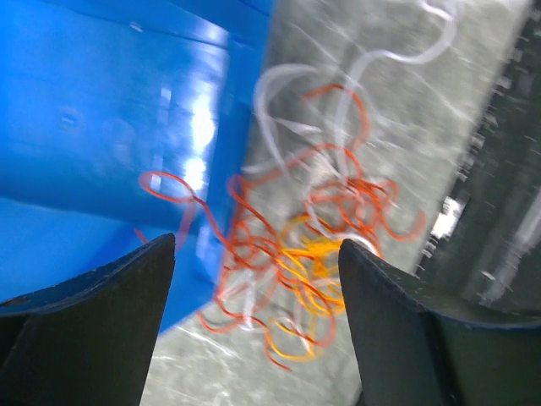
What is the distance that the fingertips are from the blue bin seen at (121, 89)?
Looks like 13.6 cm.
